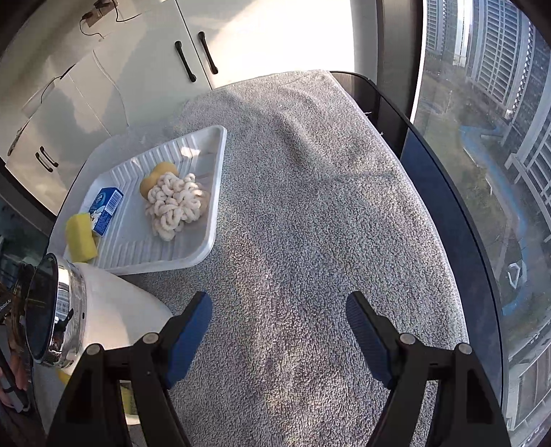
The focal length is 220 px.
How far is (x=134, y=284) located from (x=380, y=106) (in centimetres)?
43.7

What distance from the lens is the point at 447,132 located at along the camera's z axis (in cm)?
47.0

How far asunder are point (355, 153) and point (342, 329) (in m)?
0.184

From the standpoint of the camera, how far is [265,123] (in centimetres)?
29.7

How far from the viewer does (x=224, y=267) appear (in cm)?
18.9

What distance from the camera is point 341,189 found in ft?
0.677

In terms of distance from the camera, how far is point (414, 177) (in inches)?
8.25

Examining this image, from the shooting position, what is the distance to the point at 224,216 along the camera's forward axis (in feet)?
0.717

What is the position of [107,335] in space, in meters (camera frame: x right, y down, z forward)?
(-0.100, 0.064, 0.089)

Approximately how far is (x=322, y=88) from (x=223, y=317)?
1.252ft

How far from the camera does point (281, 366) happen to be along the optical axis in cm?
13.6

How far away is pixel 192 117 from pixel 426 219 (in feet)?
1.345

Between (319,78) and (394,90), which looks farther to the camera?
(394,90)

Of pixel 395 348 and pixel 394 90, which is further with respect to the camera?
pixel 394 90

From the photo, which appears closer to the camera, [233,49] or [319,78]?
[319,78]

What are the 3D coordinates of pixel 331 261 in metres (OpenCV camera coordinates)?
(0.045, 0.031, 0.173)

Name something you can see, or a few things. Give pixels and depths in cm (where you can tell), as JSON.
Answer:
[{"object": "balls", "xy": [159, 178], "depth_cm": 22.2}, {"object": "window", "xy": [500, 113]}, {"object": "dark-edged table", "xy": [325, 227], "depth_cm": 19.0}, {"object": "sponge", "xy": [81, 237]}]

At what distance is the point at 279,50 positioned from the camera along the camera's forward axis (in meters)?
0.424
